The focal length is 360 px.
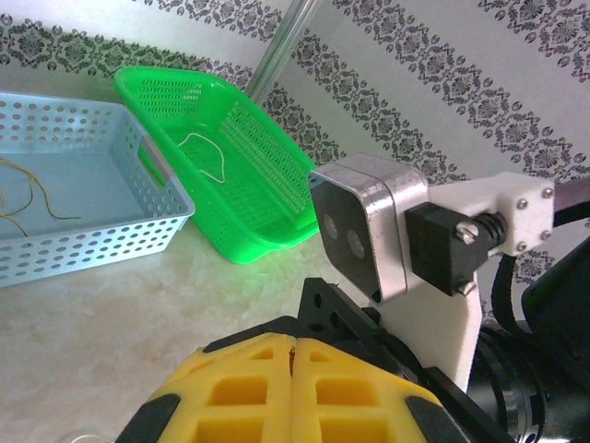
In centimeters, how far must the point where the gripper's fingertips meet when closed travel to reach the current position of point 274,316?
42.3

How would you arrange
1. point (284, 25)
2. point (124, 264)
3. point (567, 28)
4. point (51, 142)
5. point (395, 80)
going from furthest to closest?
point (284, 25), point (395, 80), point (567, 28), point (51, 142), point (124, 264)

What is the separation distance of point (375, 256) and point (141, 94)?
1.915ft

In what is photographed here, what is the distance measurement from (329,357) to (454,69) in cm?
66.5

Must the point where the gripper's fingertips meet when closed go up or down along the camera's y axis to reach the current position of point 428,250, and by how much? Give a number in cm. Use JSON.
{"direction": "up", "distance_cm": 2.7}

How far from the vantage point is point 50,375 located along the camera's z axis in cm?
32.0

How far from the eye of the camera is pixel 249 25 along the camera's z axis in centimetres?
71.9

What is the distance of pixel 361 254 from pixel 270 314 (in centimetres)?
41.2

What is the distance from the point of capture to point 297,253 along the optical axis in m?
0.627

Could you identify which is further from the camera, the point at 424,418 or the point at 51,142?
the point at 51,142

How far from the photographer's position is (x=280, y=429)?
0.056 metres

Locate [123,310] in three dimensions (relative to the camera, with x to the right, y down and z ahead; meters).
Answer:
(-0.182, 0.094, 0.395)

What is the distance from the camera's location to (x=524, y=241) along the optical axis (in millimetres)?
103

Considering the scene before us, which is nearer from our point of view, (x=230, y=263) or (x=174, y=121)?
(x=230, y=263)

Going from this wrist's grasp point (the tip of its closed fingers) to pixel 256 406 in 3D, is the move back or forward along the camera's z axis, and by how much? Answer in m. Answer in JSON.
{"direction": "back", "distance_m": 0.032}

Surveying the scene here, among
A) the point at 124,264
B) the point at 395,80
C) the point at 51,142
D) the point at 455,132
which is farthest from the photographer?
the point at 395,80

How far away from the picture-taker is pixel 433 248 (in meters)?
0.100

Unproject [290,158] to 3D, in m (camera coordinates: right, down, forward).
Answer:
(0.004, -0.122, 0.670)

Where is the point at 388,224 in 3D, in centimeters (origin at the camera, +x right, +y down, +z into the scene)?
(2.8, 0.0, 10.3)

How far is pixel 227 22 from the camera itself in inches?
26.79

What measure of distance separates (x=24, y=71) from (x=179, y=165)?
28.7cm

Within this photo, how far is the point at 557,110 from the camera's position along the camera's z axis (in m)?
0.538

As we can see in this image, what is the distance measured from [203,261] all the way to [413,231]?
0.431 metres

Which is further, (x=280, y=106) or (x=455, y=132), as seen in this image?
(x=280, y=106)

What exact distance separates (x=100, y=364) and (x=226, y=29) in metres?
0.618

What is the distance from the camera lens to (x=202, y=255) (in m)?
0.509

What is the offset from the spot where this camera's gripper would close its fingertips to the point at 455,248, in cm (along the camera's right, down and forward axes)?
(4.3, -2.8, 0.2)
